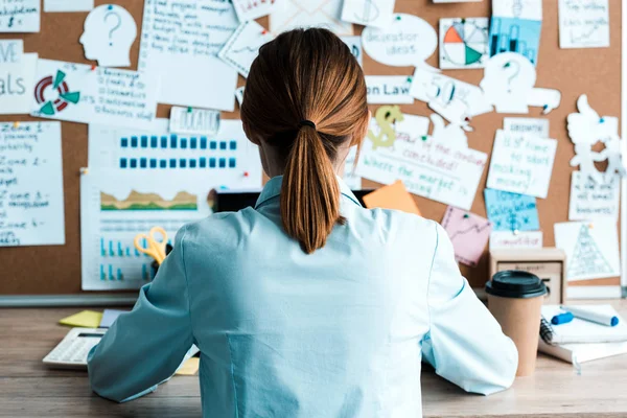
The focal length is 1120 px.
- the pink sticky note at 466,234 z-depth: 1.8 meters.
- approx. length of the handwritten note at 423,163: 0.2 meters.
